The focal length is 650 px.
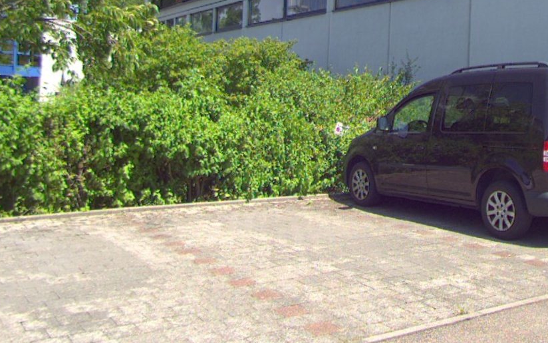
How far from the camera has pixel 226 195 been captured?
9222 millimetres

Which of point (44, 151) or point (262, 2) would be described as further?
point (262, 2)

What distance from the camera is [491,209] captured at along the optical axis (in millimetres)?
7019

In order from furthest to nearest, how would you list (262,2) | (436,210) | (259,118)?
(262,2)
(259,118)
(436,210)

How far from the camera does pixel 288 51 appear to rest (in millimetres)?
17683

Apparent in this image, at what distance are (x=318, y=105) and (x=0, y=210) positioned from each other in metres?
5.86

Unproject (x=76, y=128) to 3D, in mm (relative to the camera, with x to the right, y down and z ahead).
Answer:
(-2397, -536, 8508)

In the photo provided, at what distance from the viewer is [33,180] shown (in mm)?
8414

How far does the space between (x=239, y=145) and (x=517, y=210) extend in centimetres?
438

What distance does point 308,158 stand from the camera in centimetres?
1005

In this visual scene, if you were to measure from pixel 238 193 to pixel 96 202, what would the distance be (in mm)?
1843

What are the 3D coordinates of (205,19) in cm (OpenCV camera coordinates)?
(-293, -637, 2876)

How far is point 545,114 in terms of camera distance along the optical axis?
21.1 feet

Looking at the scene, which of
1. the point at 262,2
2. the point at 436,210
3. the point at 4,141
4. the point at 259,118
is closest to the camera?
the point at 4,141

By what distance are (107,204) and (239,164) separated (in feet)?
6.41

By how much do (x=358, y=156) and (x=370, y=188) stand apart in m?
0.68

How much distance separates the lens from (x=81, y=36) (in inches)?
431

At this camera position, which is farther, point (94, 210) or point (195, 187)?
point (195, 187)

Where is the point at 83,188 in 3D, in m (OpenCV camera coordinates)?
(-2.33, 0.17, 8.67)

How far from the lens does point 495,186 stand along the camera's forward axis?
6.91m

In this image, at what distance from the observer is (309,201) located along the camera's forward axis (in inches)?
358

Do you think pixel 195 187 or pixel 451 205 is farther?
pixel 195 187

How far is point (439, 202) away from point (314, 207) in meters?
1.74
